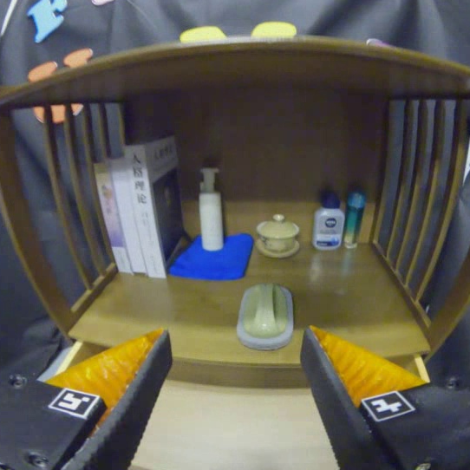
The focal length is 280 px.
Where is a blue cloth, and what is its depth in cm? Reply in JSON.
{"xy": [199, 264], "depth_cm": 50.5}
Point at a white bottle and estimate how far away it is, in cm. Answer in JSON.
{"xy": [327, 217], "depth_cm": 54.3}
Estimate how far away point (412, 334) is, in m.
0.32
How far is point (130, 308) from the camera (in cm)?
40.6
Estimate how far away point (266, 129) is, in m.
0.52
